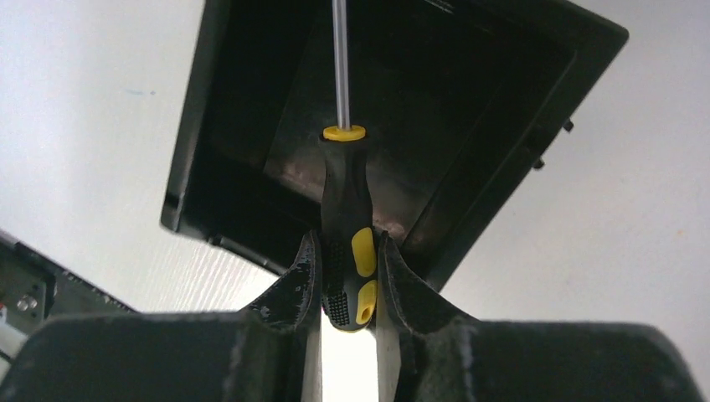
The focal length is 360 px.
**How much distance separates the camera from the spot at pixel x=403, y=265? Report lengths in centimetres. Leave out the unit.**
10.6

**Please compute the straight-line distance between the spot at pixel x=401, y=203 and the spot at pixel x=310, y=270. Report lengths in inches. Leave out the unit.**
4.6

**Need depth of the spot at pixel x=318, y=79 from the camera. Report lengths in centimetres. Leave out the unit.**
19.1

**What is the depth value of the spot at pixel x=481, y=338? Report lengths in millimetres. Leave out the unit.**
33

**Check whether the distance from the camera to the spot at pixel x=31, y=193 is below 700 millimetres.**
Yes.

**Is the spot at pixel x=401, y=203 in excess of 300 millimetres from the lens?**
No.

